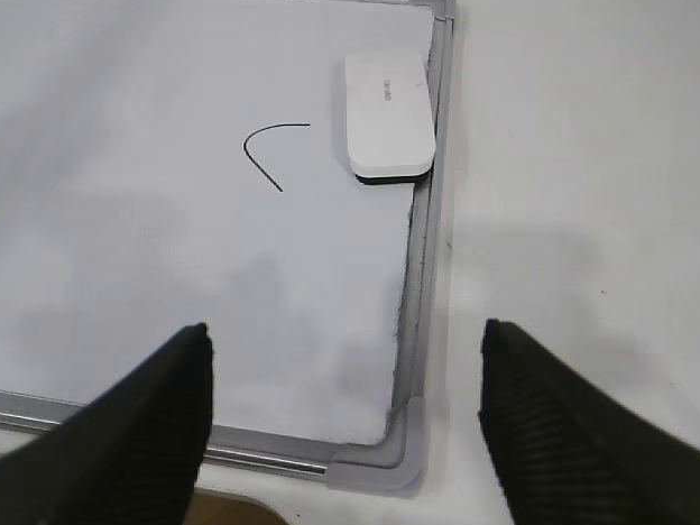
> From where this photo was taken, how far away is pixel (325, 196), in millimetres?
388 mm
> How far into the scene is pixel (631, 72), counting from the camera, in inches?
18.3 in
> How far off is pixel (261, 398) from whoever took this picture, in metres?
0.307 m
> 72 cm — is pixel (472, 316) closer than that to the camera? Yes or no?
Yes
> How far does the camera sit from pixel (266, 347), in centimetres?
32.4 cm
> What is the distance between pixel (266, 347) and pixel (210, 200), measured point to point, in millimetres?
125 mm
